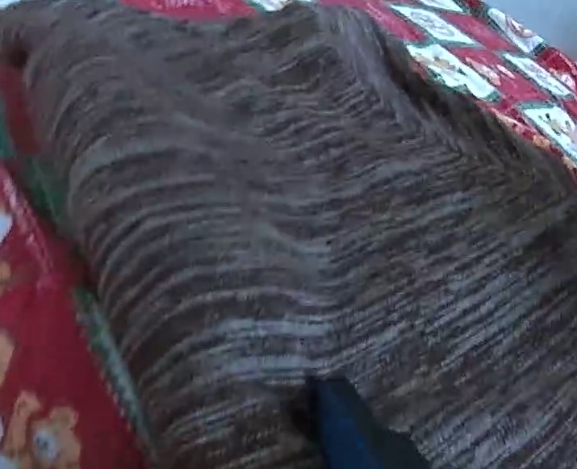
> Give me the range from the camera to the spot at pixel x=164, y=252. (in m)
0.121 meters.
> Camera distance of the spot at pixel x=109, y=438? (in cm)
11.7 centimeters.
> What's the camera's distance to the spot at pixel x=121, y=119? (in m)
0.150 meters.
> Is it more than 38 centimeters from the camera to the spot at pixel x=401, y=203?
No.
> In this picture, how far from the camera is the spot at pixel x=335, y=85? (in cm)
21.9 centimeters.
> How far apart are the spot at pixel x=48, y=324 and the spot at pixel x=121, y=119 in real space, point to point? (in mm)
70 millimeters.
